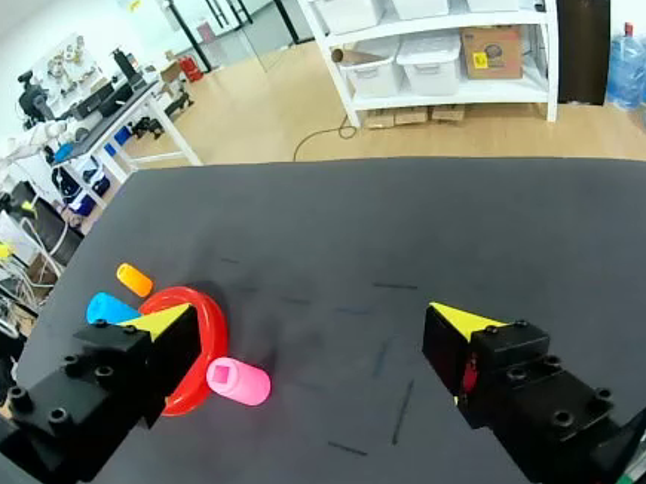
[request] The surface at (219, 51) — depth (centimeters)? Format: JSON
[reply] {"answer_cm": 358}
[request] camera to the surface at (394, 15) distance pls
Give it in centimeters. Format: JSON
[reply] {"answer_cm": 111}
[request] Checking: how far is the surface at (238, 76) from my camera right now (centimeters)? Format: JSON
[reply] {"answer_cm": 328}
